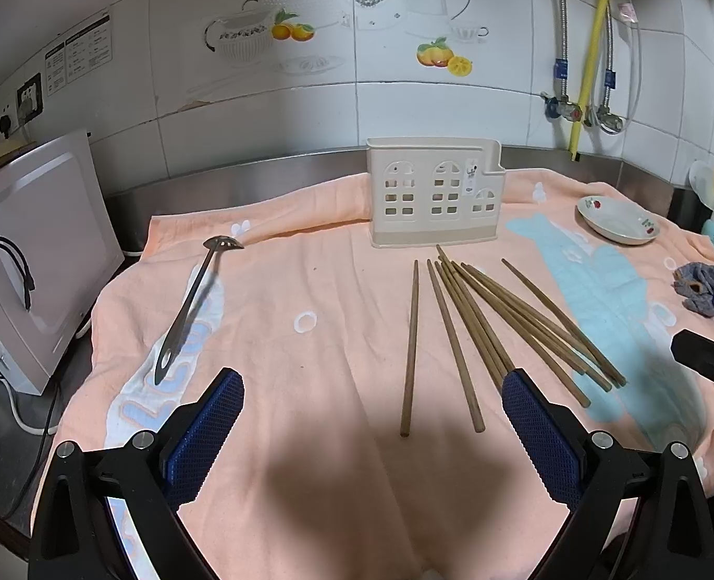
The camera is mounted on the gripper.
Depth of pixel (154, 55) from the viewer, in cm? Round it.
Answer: 33
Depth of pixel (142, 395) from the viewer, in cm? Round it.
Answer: 24
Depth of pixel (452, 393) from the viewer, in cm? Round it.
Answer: 24
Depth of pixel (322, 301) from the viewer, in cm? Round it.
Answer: 35
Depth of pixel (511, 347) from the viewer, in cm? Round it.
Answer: 28
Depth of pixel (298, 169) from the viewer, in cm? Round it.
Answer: 47
